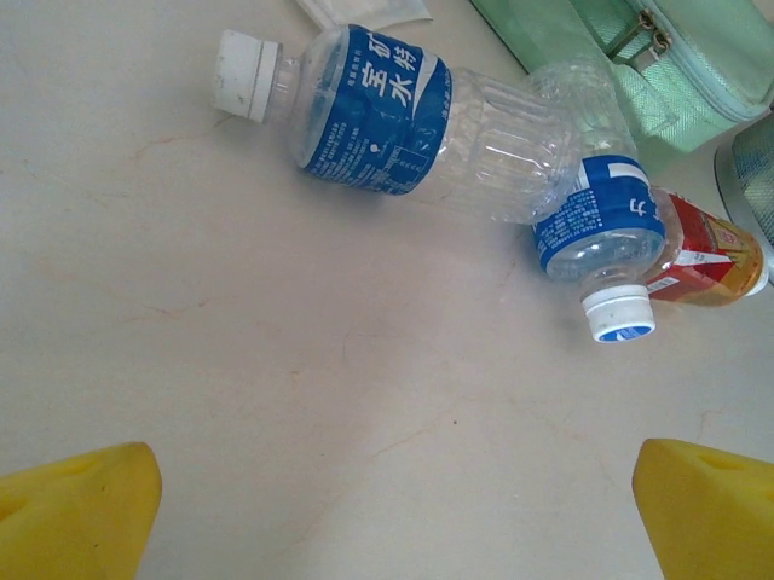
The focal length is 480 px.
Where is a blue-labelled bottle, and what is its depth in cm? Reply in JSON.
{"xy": [380, 117], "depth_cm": 18.0}
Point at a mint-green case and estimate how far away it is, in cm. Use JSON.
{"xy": [686, 91], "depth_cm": 29.8}
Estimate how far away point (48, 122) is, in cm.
17.2
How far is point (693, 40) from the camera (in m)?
0.288
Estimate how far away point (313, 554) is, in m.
0.159
